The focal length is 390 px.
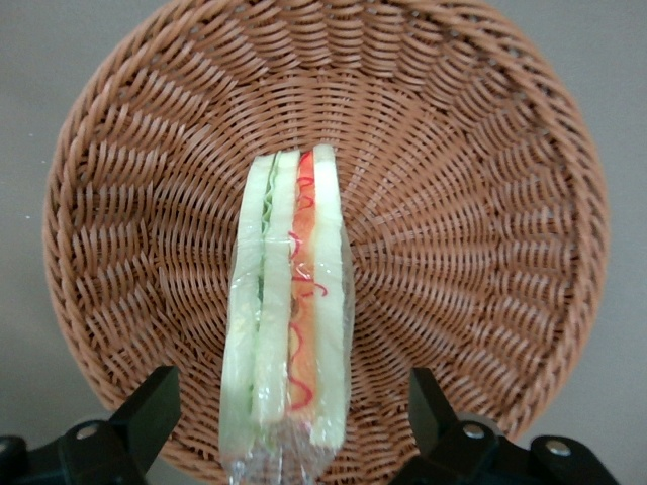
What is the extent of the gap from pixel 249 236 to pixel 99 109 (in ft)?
0.33

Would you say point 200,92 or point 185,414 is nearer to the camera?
point 200,92

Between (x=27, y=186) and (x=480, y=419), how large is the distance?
314 millimetres

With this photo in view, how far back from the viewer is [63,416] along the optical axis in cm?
28.3

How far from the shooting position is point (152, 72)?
19.5 cm

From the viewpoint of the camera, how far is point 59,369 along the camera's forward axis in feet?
0.91

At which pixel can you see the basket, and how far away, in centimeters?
(485, 202), 23.9 centimeters

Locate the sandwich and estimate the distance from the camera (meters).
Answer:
(288,314), 0.156 meters

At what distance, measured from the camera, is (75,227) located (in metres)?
0.21

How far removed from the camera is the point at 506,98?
0.19 m

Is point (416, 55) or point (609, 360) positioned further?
point (609, 360)

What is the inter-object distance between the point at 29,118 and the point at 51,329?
0.14m

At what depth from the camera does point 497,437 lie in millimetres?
104

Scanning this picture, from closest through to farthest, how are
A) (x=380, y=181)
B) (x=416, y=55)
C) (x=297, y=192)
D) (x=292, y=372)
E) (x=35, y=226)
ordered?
1. (x=292, y=372)
2. (x=297, y=192)
3. (x=416, y=55)
4. (x=380, y=181)
5. (x=35, y=226)

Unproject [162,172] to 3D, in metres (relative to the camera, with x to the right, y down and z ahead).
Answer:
(-0.099, -0.046, 0.236)

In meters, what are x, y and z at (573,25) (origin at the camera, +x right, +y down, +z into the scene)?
(0.147, -0.132, 0.232)

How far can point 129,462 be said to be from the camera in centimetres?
8.6

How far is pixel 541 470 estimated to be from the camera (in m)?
0.09

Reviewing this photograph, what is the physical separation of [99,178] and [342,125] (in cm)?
13.7
